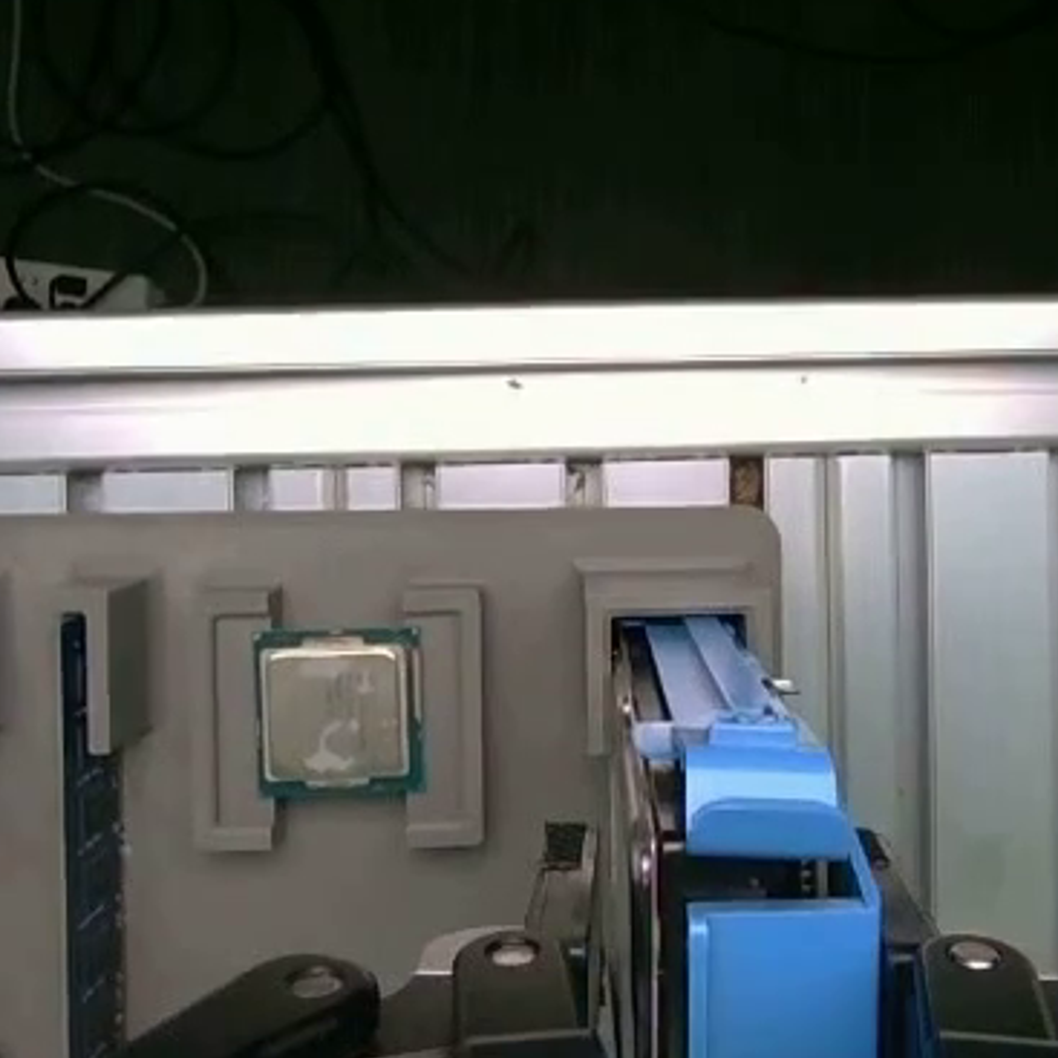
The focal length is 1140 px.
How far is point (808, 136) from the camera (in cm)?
113.4
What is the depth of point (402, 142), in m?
1.110
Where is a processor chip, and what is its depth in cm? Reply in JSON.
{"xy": [335, 690], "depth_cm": 25.4}
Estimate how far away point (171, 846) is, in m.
0.263
